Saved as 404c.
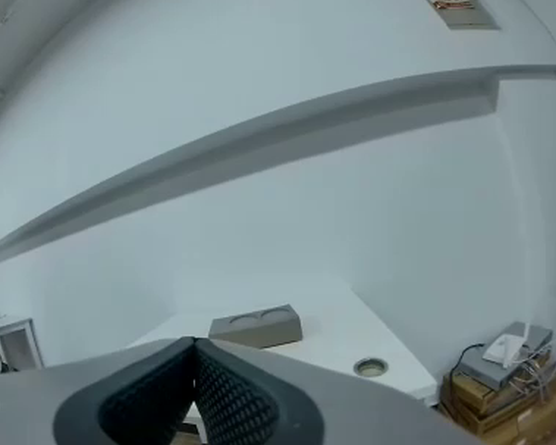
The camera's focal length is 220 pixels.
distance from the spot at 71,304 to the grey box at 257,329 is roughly 140.3 centimeters
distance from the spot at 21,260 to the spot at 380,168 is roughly 263.1 centimeters
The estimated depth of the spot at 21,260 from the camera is 105.1 centimeters.
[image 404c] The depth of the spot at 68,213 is 102.0 centimeters.
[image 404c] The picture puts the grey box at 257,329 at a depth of 55.9 centimeters.
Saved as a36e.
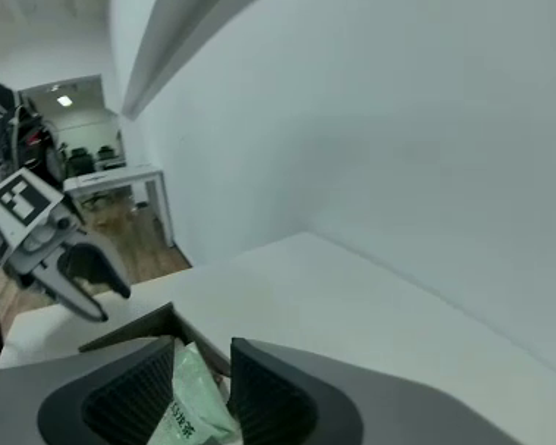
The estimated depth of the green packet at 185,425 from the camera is 12.8 centimeters.
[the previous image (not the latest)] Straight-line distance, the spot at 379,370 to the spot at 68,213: 171.2 centimeters.
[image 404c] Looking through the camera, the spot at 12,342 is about 98.7 centimeters away.
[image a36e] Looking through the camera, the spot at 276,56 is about 45.5 centimeters away.
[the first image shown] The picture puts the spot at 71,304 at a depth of 99.9 centimeters.
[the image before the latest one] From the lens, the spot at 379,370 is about 39.2 centimeters away.
